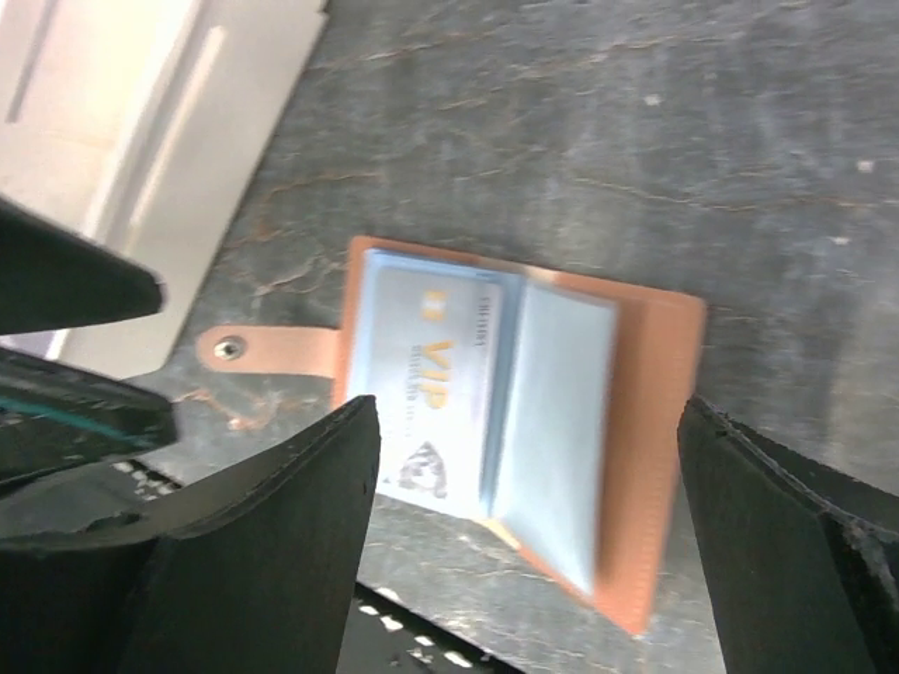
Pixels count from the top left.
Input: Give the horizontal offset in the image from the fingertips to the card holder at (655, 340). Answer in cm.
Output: 4.1 centimetres to the right
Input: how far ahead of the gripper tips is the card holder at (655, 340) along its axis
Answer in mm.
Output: 43 millimetres
